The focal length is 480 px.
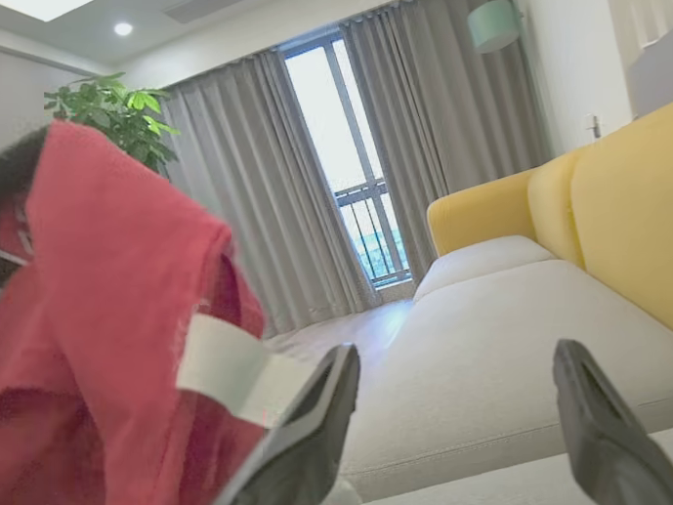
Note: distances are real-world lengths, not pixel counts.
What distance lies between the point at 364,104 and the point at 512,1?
1257 mm

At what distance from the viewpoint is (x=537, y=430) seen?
0.523m

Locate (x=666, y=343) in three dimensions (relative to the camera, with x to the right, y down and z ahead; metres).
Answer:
(0.456, 0.121, 0.583)

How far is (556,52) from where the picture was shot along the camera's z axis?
8.184 feet

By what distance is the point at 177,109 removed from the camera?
13.705 feet

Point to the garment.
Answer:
(100, 369)

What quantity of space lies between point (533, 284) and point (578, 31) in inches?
55.91

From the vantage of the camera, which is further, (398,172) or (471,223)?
(398,172)

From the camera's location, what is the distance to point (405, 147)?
145.49 inches

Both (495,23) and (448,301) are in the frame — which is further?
(495,23)

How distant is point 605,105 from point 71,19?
10.648 ft

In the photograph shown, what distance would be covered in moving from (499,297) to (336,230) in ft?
9.310

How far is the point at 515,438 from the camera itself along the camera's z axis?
531mm

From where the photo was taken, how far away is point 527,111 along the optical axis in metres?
3.419

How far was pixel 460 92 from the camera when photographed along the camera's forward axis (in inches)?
139.38

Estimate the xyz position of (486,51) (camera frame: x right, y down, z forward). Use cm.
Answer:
(96.4, -129.7, 314.5)

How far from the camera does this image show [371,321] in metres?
3.265
